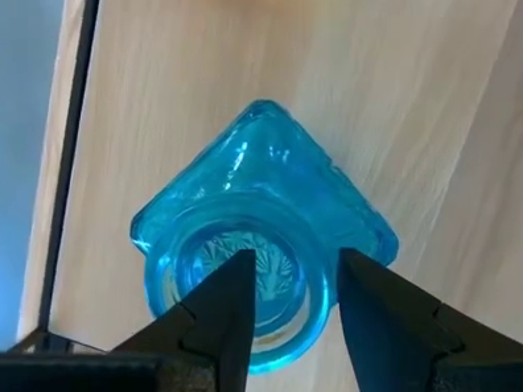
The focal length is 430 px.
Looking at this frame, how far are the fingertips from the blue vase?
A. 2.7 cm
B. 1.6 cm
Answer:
A
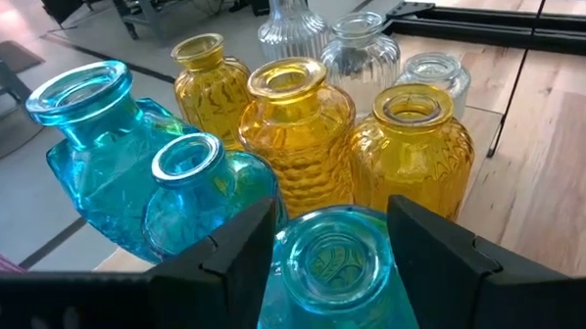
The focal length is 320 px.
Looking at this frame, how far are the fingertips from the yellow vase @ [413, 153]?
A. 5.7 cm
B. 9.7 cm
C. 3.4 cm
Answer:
A
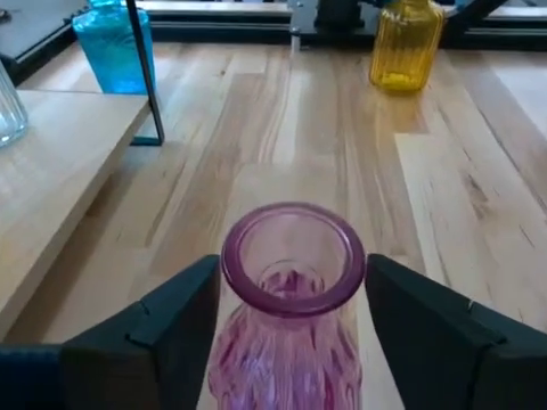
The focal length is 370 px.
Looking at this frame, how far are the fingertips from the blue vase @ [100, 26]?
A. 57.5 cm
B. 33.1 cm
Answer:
B
